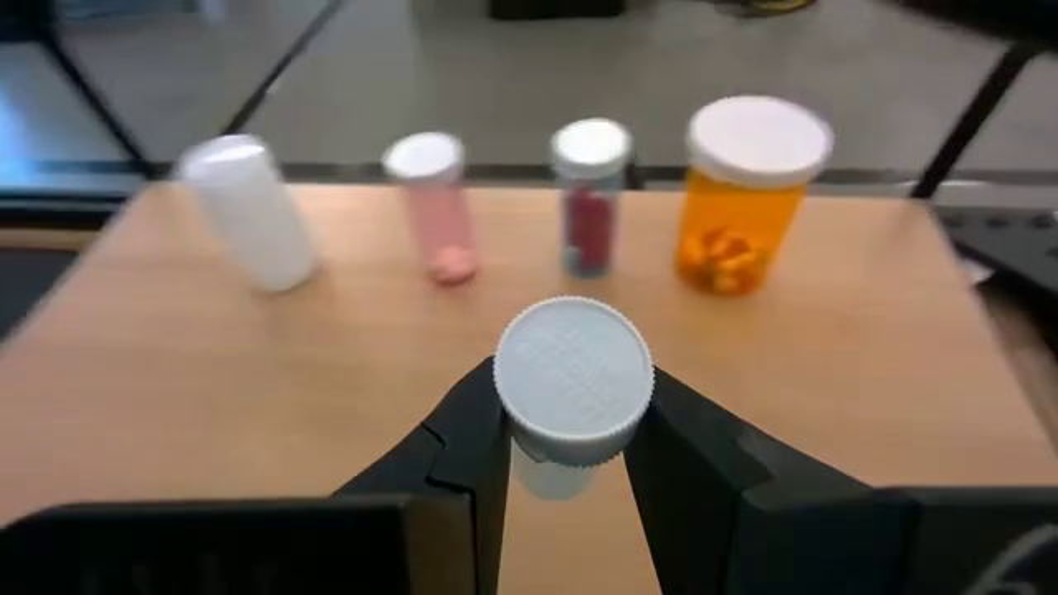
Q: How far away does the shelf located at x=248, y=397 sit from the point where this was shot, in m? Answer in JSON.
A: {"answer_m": 0.21}
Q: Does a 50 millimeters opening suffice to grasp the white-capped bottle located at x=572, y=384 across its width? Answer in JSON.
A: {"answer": true}
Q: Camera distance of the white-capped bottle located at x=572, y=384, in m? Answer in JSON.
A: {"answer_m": 0.09}
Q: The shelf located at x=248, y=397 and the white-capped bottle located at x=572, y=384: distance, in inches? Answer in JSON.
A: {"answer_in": 7}
